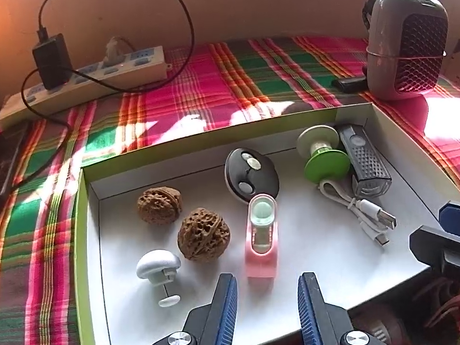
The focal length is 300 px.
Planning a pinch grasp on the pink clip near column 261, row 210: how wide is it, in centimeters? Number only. 1.7
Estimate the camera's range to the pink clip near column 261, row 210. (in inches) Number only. 6.8
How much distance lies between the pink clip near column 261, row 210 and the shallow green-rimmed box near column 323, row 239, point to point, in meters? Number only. 0.046
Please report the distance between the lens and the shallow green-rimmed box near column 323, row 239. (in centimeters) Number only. 18.8
